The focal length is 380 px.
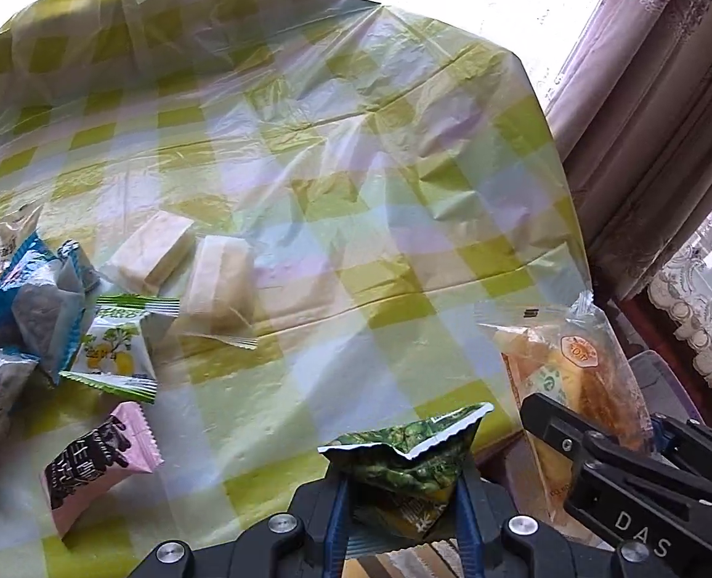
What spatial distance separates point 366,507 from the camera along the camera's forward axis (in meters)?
0.094

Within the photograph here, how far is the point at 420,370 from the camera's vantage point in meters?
0.227

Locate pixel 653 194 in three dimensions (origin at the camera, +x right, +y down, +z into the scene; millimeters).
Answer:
(1173, -448, 1165)

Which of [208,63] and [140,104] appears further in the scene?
[208,63]

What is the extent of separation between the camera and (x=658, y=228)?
1.150 meters

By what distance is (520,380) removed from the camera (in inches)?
6.16

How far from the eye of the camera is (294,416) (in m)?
0.189

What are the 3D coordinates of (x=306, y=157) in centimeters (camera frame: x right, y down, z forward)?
(-5.0, -13.0, 35.6)

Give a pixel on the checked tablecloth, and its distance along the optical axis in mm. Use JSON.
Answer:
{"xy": [345, 176], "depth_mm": 343}

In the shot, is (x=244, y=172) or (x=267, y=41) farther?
(x=267, y=41)

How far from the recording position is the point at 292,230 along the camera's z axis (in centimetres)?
28.6

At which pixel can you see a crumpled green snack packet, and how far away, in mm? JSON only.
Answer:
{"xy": [412, 457], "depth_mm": 89}

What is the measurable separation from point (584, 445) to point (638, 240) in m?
1.591

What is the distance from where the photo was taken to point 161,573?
0.174 ft

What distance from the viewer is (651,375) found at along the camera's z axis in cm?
35.5

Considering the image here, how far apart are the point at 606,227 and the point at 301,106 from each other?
1.541 metres

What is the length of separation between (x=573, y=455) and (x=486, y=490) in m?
0.060

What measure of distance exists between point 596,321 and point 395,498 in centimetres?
13.4

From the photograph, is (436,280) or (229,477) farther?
(436,280)
